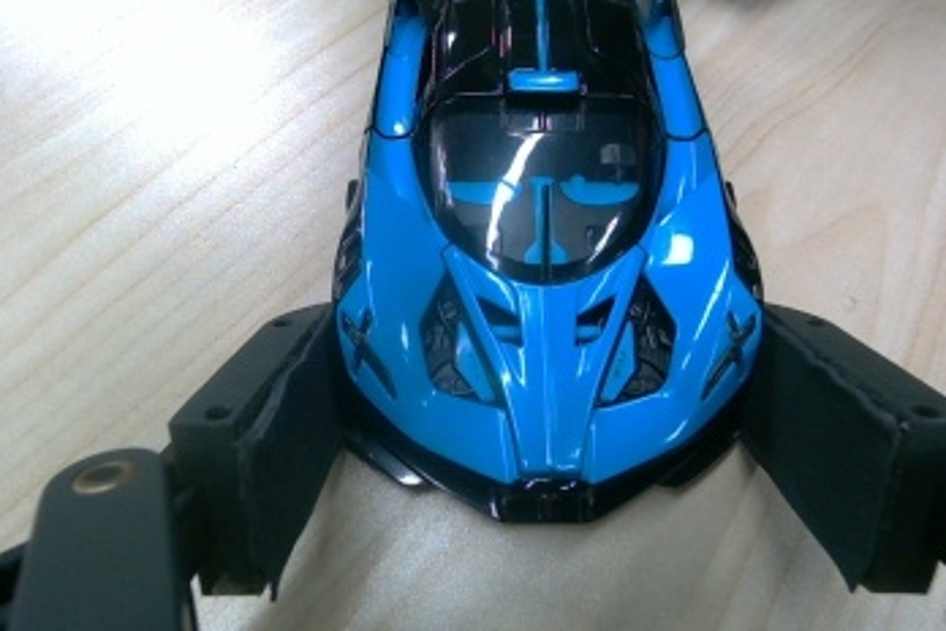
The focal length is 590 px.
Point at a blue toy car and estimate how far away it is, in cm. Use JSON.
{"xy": [545, 295], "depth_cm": 8.0}
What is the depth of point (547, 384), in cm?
7.7
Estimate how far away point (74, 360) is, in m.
0.112
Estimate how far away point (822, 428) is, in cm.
7.3
